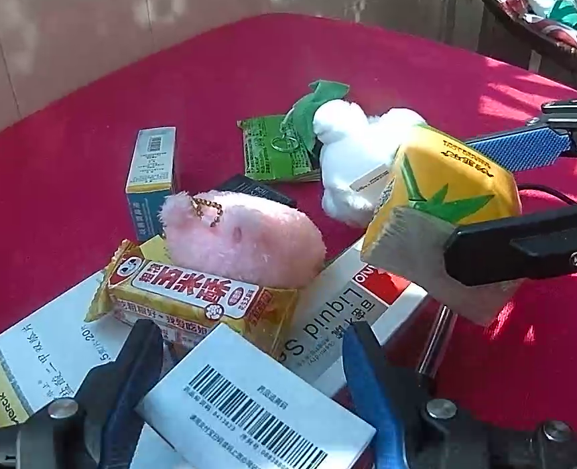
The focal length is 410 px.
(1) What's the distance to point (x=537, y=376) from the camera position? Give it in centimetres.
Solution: 17.1
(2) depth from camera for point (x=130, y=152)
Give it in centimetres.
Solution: 30.0
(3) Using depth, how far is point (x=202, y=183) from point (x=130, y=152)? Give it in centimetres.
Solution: 7.5
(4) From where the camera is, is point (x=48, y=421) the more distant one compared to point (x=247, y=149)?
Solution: no
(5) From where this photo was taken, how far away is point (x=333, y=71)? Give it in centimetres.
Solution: 42.7
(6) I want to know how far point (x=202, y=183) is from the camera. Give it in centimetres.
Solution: 27.4
